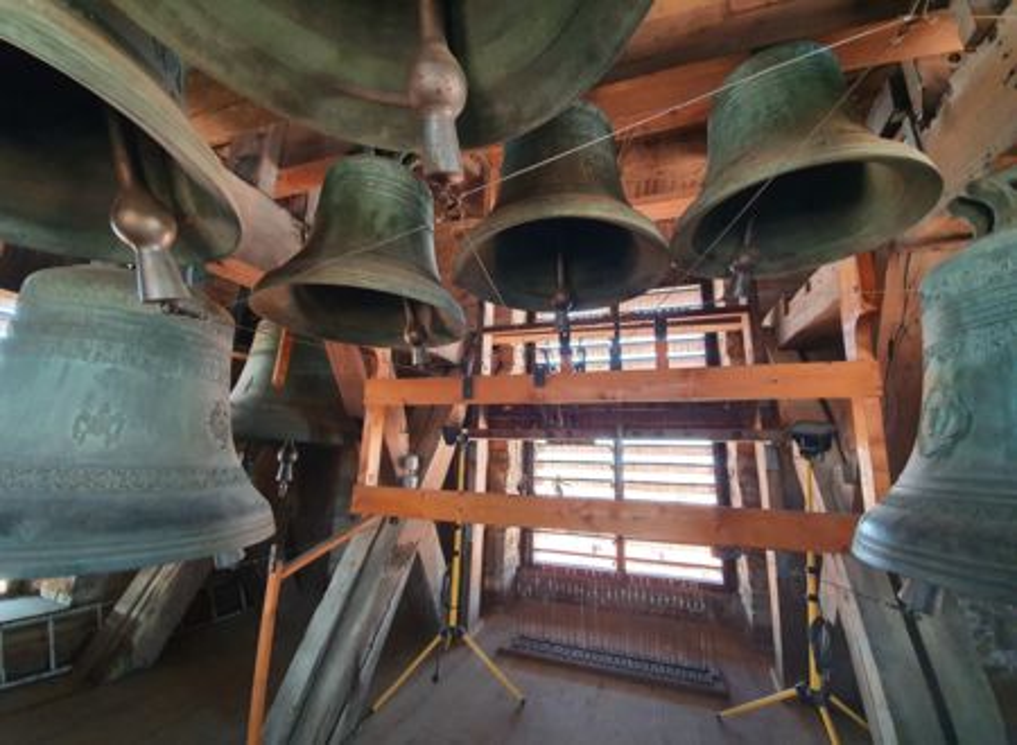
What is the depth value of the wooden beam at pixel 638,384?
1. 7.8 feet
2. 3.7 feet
1.
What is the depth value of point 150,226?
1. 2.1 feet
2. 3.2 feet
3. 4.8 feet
2.
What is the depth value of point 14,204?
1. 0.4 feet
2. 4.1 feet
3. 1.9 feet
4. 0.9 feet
2.
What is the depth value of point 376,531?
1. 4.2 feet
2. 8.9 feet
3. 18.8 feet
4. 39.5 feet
2.
